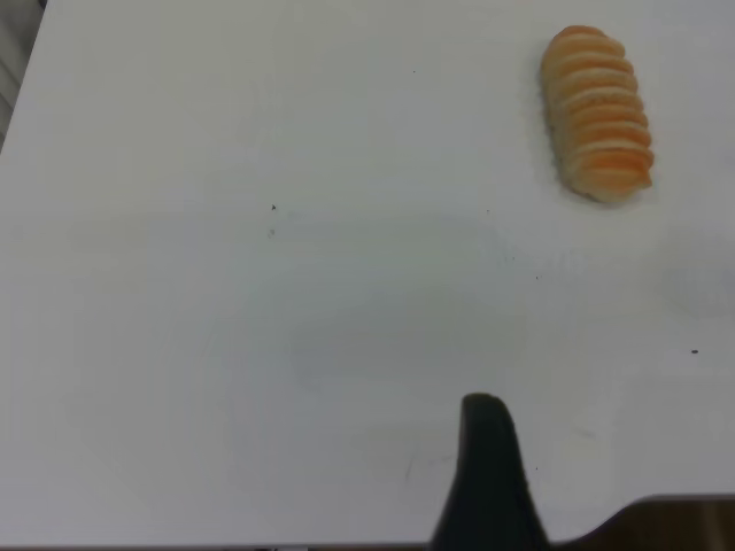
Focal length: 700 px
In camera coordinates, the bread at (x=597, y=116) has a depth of 0.483 metres.
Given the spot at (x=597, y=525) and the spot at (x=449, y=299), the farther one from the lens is the spot at (x=449, y=299).
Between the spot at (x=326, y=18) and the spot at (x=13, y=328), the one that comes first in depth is the spot at (x=13, y=328).
